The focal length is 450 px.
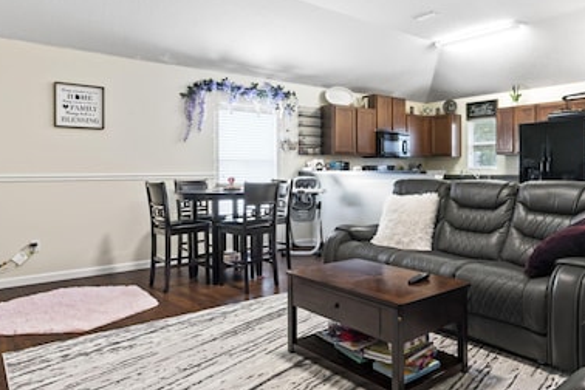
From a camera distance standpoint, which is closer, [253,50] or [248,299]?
[248,299]

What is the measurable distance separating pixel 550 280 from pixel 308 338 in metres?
1.41

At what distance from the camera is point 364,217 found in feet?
19.1

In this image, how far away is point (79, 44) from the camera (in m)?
4.73

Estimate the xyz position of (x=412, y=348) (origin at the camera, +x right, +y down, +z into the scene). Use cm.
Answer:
(60, 76, 219)

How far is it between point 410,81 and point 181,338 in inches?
215

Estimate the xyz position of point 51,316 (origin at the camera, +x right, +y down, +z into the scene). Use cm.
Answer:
(-174, 89, 359)

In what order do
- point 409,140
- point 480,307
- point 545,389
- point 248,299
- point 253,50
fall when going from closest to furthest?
point 545,389
point 480,307
point 248,299
point 253,50
point 409,140

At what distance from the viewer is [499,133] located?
6.71m

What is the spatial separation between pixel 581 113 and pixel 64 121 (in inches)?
236

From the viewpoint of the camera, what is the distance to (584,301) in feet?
6.95

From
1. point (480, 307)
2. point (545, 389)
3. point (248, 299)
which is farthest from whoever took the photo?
point (248, 299)

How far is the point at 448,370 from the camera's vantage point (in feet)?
7.32

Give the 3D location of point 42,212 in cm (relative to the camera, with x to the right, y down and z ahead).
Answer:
(-238, 16, 471)

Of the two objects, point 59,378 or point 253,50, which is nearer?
point 59,378

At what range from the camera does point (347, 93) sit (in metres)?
6.74

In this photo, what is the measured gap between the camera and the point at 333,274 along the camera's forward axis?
2514 mm

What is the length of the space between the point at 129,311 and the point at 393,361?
7.77 ft

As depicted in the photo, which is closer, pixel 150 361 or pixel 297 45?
pixel 150 361

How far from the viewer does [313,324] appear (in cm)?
319

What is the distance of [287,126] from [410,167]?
8.47ft

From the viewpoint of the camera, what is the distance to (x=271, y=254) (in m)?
4.54

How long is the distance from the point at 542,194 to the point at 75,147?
4373 mm
